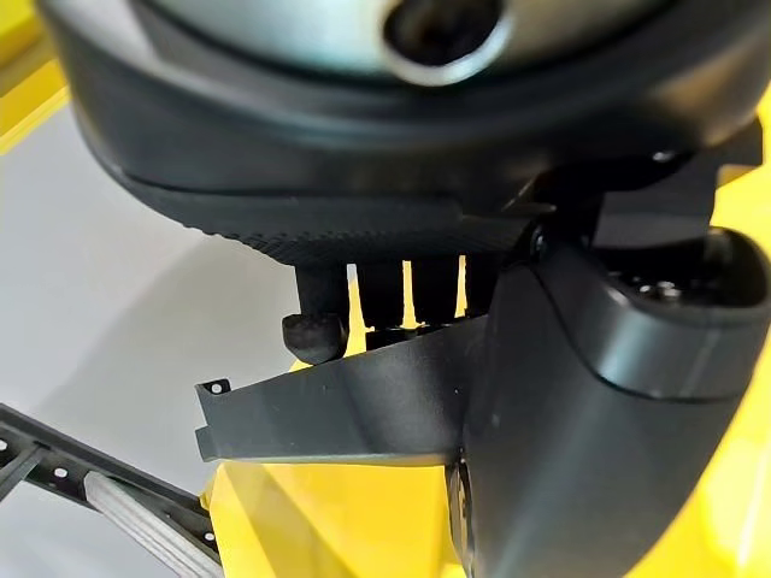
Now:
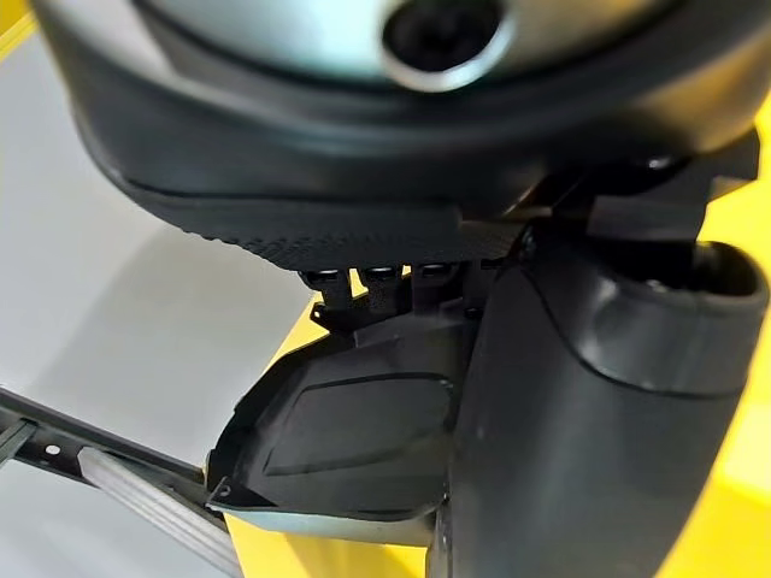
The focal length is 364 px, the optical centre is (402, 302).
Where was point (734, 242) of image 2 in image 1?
hidden
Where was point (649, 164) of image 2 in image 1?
on the gripper
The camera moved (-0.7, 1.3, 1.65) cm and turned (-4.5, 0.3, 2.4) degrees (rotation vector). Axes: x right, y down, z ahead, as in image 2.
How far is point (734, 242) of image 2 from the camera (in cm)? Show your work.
Same point in image 1: hidden, so can't triangulate
Depth ≈ 23.1 cm
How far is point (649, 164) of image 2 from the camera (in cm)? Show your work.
Same point in image 1: it moves with the camera, so can't triangulate
Depth ≈ 5.2 cm
